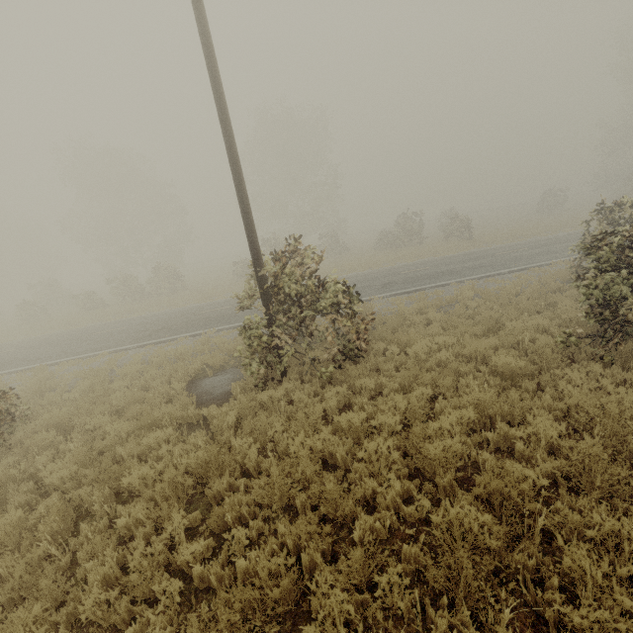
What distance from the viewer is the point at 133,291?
2608 centimetres

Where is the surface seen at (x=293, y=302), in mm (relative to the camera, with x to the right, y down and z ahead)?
(-589, -364, 8023)

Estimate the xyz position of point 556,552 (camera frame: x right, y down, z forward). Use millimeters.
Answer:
(2784, 2738, 3674)

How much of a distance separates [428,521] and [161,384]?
317 inches

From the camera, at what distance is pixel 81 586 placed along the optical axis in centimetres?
429

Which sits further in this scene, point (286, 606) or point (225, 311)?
point (225, 311)

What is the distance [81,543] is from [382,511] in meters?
4.55

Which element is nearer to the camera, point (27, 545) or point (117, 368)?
point (27, 545)

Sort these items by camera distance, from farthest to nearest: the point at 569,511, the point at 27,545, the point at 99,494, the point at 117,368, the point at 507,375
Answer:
the point at 117,368 > the point at 507,375 > the point at 99,494 > the point at 27,545 > the point at 569,511

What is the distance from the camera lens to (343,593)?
3.14 meters

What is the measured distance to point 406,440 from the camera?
534 cm

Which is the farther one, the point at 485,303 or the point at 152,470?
the point at 485,303

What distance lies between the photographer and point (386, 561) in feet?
12.8

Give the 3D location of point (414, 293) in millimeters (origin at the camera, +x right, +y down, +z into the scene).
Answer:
(4506, -1064, 14492)

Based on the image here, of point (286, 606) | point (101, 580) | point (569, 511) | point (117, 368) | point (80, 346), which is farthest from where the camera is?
point (80, 346)

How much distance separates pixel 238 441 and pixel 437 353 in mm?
5126

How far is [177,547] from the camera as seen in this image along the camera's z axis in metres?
4.38

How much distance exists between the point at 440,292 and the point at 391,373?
7.47 m

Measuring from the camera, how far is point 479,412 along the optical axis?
19.1ft

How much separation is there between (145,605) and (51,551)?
1.87 meters

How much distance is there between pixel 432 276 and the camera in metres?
16.4
